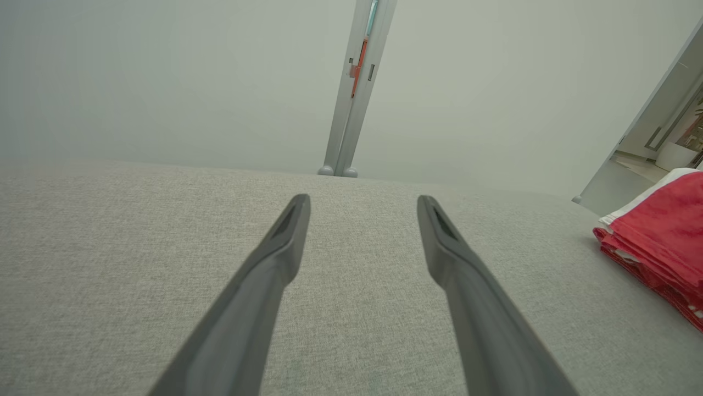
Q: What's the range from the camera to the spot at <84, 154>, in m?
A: 0.539 m
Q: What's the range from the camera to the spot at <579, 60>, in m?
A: 0.714 m
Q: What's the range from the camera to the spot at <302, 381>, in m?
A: 0.150 m
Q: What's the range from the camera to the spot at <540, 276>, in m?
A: 0.285 m
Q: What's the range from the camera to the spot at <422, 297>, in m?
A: 0.221 m
